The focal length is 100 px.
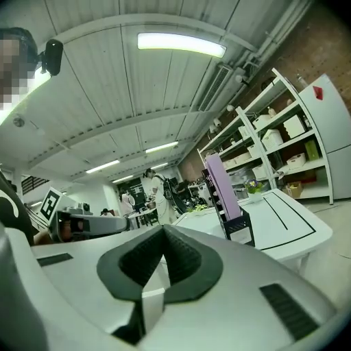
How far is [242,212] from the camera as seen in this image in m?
0.313

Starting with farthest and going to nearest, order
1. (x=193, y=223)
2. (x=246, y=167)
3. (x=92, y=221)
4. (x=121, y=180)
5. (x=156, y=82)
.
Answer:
(x=121, y=180) → (x=246, y=167) → (x=156, y=82) → (x=193, y=223) → (x=92, y=221)

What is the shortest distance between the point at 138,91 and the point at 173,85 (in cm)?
74.2

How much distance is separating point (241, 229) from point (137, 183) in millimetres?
5851

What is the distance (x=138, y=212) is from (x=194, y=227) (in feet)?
6.428

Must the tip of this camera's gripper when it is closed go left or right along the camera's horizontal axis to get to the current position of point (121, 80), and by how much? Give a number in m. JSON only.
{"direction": "left", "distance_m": 0.847}

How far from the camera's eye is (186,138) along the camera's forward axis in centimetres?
474.3

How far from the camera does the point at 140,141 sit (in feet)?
11.548

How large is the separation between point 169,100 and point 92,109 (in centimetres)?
170.6

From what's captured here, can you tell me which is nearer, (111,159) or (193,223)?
(193,223)

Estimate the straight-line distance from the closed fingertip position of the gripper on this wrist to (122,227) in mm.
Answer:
106

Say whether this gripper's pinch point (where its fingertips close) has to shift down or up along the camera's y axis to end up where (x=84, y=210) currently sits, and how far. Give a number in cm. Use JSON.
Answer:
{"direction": "down", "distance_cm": 3.1}

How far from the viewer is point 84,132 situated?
1.845 metres

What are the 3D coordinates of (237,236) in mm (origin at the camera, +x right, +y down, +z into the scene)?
(202, 193, 284)

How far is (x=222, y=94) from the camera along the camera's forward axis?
2.003 meters

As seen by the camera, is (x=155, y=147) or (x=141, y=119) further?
(x=155, y=147)

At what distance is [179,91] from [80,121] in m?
2.306

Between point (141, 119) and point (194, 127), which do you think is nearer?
point (141, 119)

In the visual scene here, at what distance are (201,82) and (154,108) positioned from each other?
1.244 m

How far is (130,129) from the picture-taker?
2652mm

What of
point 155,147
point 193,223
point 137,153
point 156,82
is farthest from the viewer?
point 137,153

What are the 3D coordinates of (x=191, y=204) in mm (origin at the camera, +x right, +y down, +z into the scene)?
(537, 997, 3484)

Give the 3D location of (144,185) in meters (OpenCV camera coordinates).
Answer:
(-1.700, 0.552, 5.461)

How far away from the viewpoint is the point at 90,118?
161.2cm

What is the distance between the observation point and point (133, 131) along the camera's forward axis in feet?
9.122

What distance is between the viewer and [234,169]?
8.713ft

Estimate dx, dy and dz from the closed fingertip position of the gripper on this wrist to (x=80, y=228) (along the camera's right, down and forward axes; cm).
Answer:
(-14.5, 4.4, 2.1)
